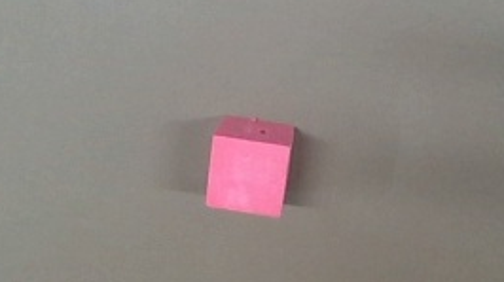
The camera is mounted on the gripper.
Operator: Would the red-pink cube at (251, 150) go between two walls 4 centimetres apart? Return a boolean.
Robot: False
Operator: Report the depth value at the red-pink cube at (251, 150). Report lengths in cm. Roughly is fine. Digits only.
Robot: 56
